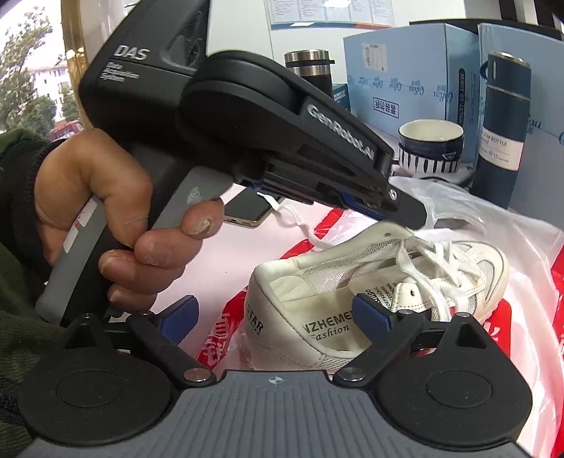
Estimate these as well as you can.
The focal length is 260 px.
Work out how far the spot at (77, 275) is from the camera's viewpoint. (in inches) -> Its depth is about 3.9 inches.
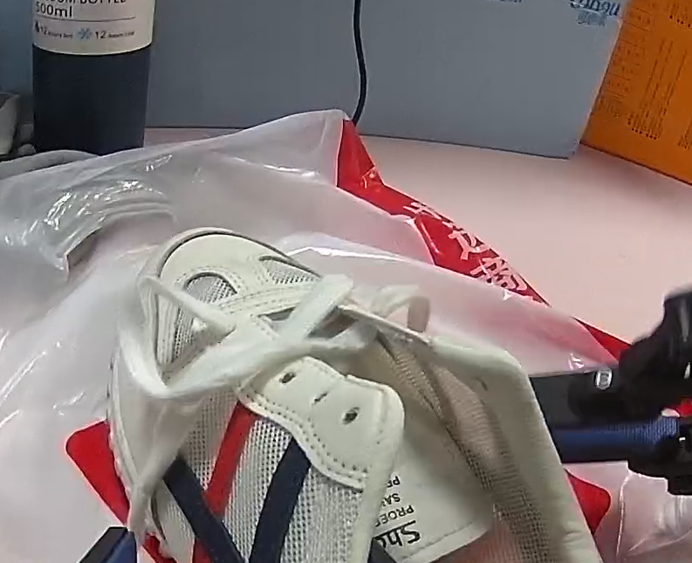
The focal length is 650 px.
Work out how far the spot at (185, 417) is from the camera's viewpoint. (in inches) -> Its depth is about 6.3 inches.
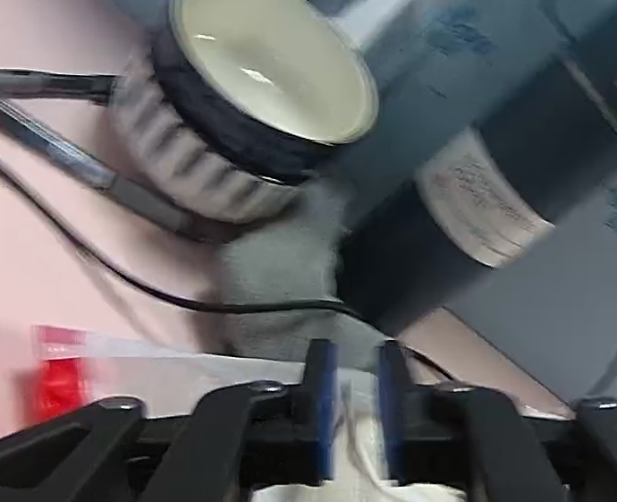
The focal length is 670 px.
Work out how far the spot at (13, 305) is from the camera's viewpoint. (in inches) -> Its depth is about 9.1 inches.
